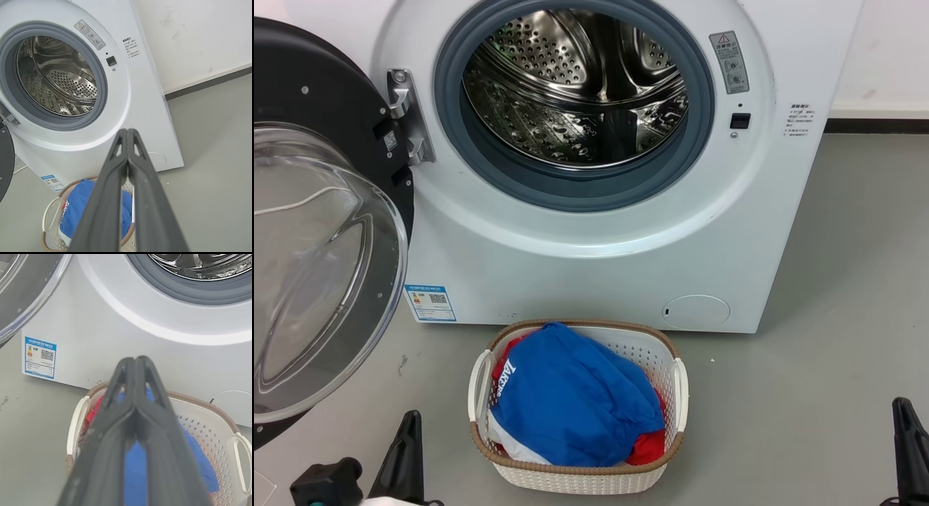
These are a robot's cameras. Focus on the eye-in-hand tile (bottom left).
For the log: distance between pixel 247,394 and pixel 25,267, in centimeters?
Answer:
roughly 52.3 cm
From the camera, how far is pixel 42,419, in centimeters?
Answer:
roughly 64.3 cm
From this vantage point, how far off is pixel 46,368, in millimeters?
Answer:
roughly 658 mm
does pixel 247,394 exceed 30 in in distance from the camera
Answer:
no
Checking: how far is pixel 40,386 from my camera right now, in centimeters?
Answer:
roughly 70.4 cm
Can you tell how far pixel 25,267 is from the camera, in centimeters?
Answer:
roughly 33.6 cm
